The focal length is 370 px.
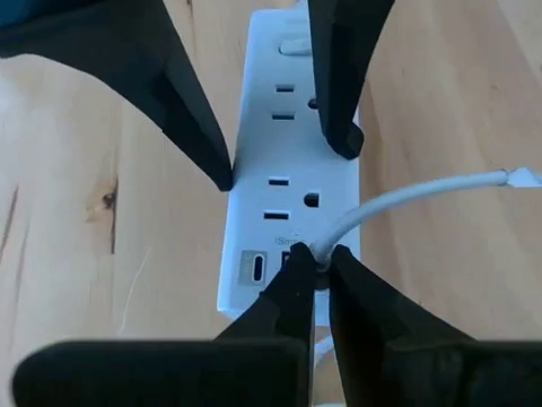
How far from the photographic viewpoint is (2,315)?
15.5 centimetres

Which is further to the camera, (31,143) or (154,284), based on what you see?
(31,143)

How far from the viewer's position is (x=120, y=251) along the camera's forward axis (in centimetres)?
15.7

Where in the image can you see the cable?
(437,185)

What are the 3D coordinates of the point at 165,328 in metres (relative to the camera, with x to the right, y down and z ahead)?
(-0.041, 0.049, 0.146)

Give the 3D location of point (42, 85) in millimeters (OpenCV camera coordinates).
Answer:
(-115, -59, 187)

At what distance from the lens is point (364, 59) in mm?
109

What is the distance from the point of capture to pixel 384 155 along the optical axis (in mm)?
156

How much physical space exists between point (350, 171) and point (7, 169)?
16.0 cm

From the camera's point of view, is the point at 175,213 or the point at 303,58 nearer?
the point at 303,58

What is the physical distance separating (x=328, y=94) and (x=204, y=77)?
8.6cm

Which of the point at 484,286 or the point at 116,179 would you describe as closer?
the point at 484,286

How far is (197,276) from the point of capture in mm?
150

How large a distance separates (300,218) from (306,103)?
0.043m

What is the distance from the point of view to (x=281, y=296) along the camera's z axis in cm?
7.3

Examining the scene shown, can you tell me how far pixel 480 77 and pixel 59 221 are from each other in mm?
199

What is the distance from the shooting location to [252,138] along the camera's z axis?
125mm

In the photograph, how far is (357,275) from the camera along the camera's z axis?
0.084 metres

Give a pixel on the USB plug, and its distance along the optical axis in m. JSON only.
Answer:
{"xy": [322, 256], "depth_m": 0.098}
